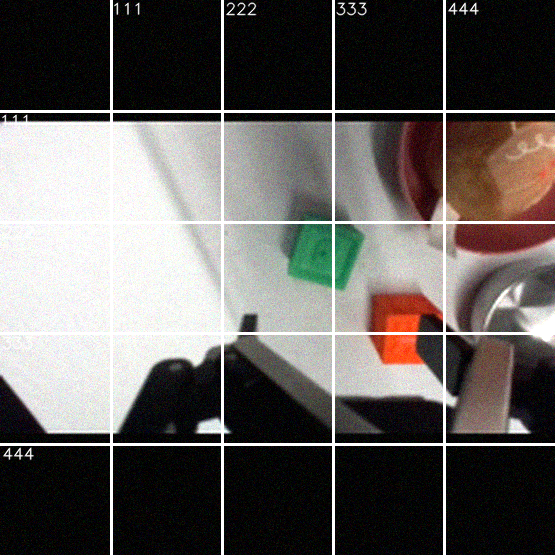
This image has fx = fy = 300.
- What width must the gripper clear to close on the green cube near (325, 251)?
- About 0.060 metres
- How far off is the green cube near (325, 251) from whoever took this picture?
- About 0.276 metres
